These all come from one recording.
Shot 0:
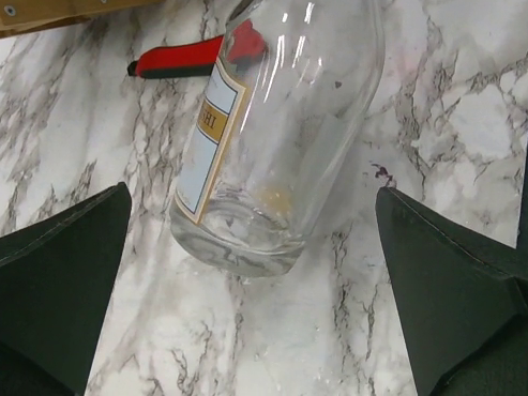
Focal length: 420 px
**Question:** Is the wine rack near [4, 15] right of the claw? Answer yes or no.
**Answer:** No.

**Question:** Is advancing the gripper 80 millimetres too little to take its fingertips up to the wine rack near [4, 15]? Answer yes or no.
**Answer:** Yes.

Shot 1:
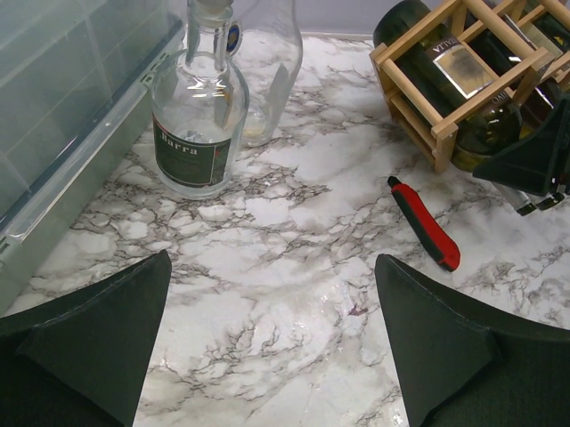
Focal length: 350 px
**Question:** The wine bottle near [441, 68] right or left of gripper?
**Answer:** Right.

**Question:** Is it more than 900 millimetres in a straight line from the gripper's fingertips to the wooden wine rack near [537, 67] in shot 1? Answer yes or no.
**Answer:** No.

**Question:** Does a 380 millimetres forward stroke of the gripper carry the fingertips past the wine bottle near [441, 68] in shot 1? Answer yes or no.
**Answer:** Yes.

